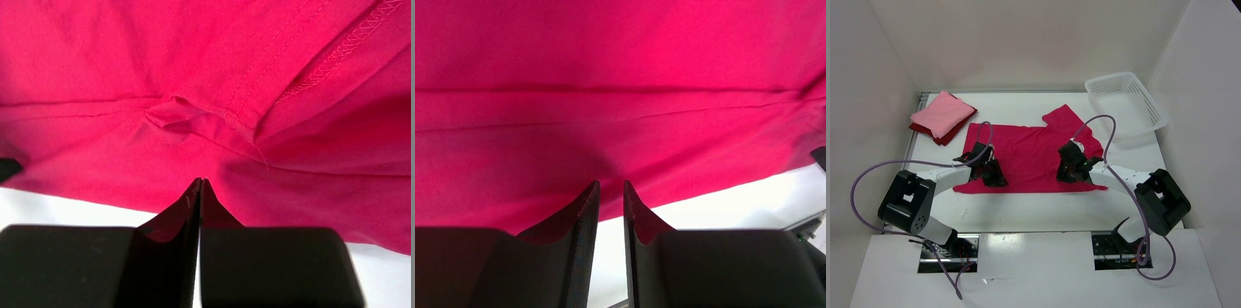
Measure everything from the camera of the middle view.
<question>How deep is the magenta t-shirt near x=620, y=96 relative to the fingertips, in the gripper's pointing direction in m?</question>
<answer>0.026</answer>
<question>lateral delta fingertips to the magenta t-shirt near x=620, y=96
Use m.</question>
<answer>right: 0.006</answer>
